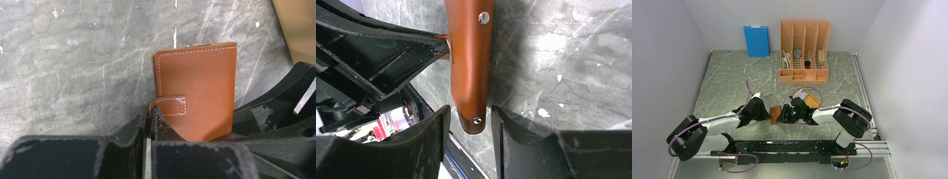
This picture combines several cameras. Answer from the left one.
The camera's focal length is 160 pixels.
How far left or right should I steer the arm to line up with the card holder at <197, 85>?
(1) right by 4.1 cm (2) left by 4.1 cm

(1)

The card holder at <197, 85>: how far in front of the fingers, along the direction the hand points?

1.3 cm

